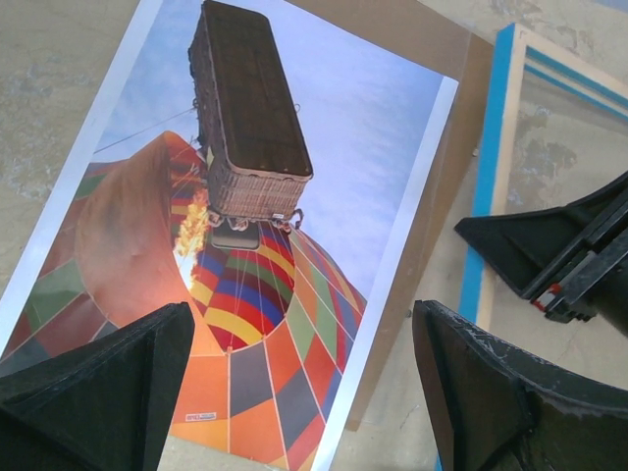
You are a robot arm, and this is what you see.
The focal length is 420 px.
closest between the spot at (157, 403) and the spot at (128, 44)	the spot at (157, 403)
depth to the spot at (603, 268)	0.238 m
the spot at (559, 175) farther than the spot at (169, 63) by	0.062 m
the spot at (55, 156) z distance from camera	0.358 m
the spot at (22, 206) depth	0.351 m
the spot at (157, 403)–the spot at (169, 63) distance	0.335 m
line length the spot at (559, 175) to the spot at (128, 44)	0.438 m
